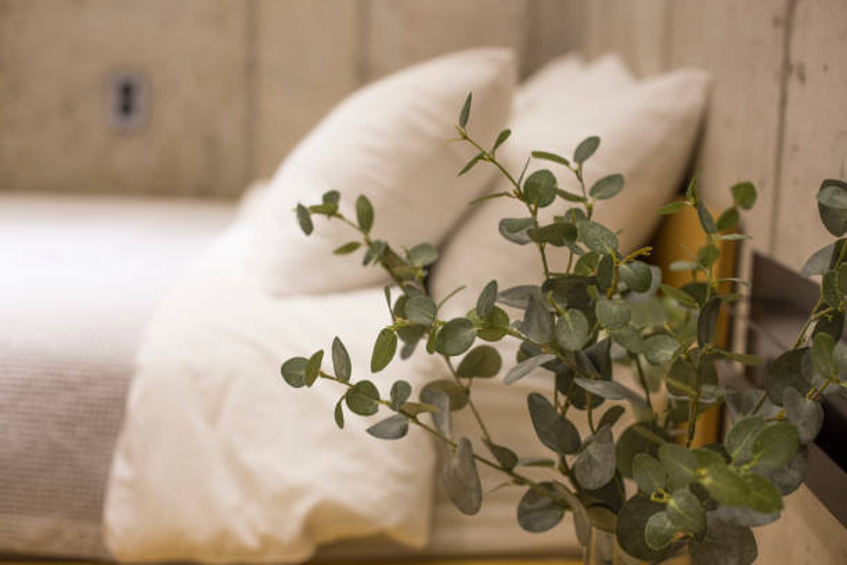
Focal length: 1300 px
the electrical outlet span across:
0.08 m
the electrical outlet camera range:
2.60 m
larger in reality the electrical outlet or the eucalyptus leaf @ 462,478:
the electrical outlet
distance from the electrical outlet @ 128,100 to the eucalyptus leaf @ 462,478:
1.96 m
